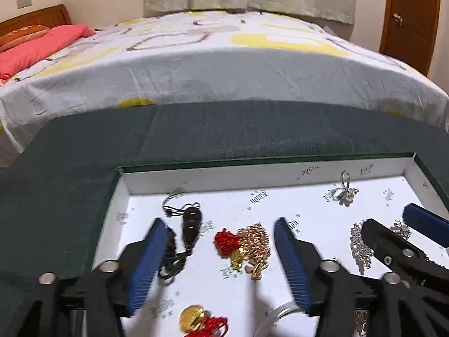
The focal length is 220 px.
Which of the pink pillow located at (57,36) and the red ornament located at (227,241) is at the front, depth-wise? red ornament
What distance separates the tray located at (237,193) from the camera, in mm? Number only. 204
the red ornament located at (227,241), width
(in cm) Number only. 1.7
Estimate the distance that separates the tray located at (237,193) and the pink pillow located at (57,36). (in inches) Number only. 55.2
